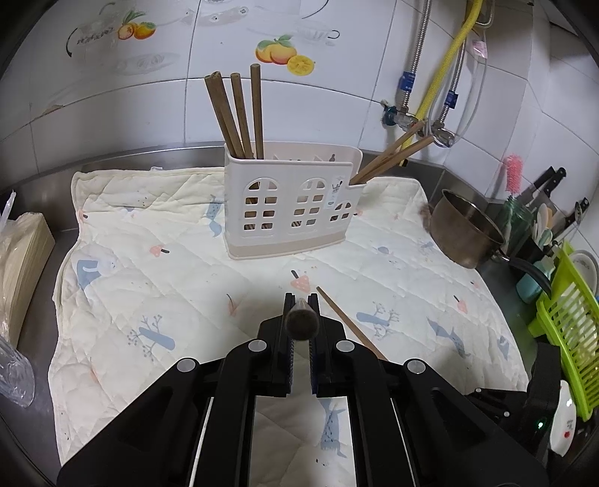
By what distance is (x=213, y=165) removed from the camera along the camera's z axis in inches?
13.07

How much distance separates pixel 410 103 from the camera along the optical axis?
397mm

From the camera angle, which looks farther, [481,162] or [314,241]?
[481,162]

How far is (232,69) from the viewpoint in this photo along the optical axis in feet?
0.868

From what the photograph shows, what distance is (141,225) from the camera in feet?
0.979

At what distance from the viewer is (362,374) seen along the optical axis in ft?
0.211

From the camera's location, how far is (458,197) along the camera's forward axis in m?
0.466

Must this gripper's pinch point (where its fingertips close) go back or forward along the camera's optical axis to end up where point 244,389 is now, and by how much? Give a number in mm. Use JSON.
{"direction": "back", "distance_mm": 73}

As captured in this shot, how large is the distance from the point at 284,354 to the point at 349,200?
0.899 ft

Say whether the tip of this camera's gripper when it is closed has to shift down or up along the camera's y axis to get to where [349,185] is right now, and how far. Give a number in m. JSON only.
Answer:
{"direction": "up", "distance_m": 0.111}

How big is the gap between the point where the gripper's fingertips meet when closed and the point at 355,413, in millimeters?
82

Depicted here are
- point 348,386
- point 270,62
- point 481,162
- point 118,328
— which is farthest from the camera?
point 481,162

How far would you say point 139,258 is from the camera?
0.261 meters

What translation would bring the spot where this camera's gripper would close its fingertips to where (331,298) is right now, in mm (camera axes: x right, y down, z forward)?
(37, 36, 155)

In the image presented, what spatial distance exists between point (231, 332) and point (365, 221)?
326mm

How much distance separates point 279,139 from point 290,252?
201 mm

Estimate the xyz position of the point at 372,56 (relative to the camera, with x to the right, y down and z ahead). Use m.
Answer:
(0.129, -0.340, 0.306)

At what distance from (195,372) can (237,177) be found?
202mm

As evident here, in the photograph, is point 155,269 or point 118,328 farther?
point 155,269

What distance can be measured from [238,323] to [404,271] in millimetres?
269

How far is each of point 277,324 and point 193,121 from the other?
34.2cm

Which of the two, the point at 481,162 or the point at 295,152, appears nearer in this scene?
the point at 295,152

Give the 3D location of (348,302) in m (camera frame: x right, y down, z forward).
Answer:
(0.060, 0.077, 0.285)

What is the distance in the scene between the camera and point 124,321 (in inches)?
7.59

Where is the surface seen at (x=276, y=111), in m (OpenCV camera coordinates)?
(-0.042, -0.217, 0.339)

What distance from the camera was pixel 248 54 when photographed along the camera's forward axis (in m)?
0.255

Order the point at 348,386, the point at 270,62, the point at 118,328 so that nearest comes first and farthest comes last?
the point at 348,386 → the point at 118,328 → the point at 270,62
